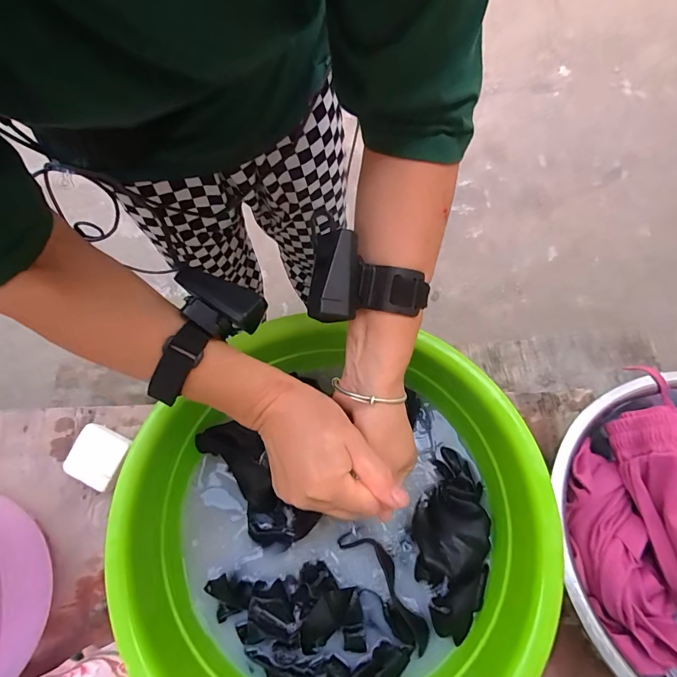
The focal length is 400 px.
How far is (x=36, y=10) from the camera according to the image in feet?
0.626

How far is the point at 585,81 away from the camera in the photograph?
1.509 m

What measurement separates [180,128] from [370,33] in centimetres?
26.7

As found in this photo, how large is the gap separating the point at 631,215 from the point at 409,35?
57.23 inches

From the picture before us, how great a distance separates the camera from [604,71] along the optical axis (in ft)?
5.023

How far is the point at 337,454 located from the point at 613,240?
1.393m

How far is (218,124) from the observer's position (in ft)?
1.409

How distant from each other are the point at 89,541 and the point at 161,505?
0.217 meters

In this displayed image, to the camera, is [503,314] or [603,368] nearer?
[603,368]

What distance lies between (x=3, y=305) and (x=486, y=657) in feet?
1.592

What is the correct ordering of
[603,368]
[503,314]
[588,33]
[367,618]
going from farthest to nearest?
[588,33]
[503,314]
[603,368]
[367,618]

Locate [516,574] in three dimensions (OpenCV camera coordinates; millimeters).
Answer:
(170, 224, 380)

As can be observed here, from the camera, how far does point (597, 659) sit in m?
0.451

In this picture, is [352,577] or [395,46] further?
[352,577]

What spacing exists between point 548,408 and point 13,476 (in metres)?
0.775

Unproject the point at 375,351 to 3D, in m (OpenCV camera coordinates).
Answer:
(0.030, 0.011, 0.319)

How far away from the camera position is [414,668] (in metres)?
0.400

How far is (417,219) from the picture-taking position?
0.310 metres

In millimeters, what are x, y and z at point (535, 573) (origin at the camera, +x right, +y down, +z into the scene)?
(177, 211, 359)

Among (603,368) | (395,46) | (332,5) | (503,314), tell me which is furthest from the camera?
(503,314)

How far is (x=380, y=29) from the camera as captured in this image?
22.8 cm

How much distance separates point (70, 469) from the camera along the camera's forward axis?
21.43 inches

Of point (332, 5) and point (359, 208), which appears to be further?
point (359, 208)
